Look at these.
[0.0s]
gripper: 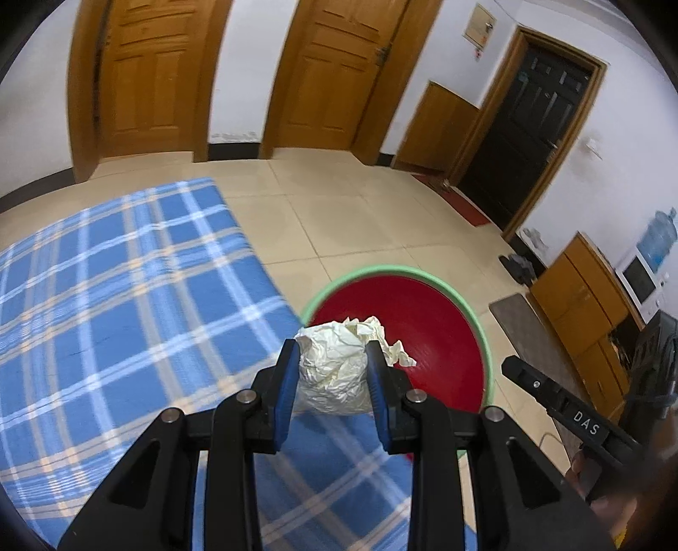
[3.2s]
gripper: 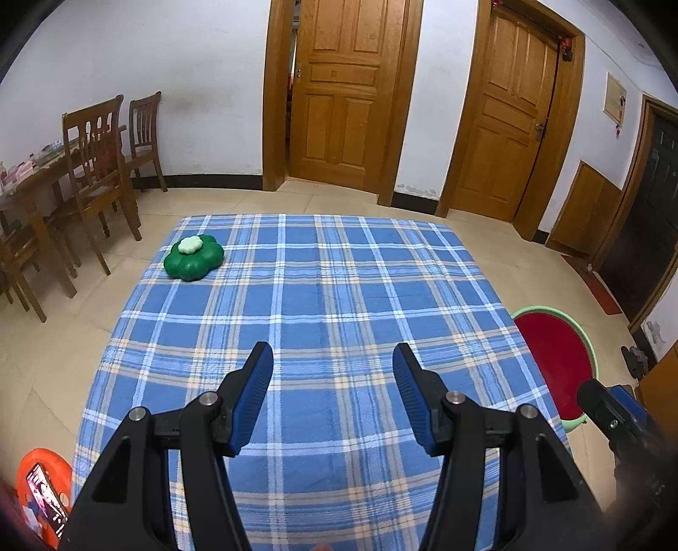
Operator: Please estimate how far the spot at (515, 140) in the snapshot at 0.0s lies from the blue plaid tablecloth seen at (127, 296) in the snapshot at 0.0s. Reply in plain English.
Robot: The segment joining the spot at (515, 140) in the snapshot at 0.0s and the blue plaid tablecloth seen at (127, 296) in the snapshot at 0.0s has a length of 273 centimeters.
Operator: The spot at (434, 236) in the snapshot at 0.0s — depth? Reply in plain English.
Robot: The distance between the lens and the spot at (434, 236) in the snapshot at 0.0s is 153 centimeters.
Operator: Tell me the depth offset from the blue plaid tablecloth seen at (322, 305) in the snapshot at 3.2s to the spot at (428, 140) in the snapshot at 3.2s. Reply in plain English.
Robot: The depth of the spot at (428, 140) in the snapshot at 3.2s minus the depth of the blue plaid tablecloth seen at (322, 305) in the snapshot at 3.2s comes out to 116 centimeters.
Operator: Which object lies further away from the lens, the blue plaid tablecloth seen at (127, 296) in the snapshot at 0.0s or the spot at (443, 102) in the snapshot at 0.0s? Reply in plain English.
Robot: Depth comparison of the blue plaid tablecloth seen at (127, 296) in the snapshot at 0.0s and the spot at (443, 102) in the snapshot at 0.0s: the farther is the spot at (443, 102) in the snapshot at 0.0s.
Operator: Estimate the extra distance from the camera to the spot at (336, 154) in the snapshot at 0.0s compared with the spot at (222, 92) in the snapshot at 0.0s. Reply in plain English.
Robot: Seen from the camera, the spot at (336, 154) in the snapshot at 0.0s lies further off than the spot at (222, 92) in the snapshot at 0.0s by about 88 centimeters.
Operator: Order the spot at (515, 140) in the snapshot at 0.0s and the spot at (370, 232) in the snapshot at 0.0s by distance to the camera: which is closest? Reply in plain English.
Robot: Looking at the spot at (515, 140) in the snapshot at 0.0s and the spot at (370, 232) in the snapshot at 0.0s, what sits nearer the lens is the spot at (370, 232) in the snapshot at 0.0s.
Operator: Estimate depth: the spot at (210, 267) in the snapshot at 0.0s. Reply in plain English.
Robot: The spot at (210, 267) in the snapshot at 0.0s appears at a camera distance of 23 centimeters.
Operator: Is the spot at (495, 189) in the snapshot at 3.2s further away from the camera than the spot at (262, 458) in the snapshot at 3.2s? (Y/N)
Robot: Y
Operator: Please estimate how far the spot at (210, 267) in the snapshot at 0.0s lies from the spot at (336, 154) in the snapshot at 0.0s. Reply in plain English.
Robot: The Euclidean distance from the spot at (210, 267) in the snapshot at 0.0s to the spot at (336, 154) in the snapshot at 0.0s measures 204 centimeters.
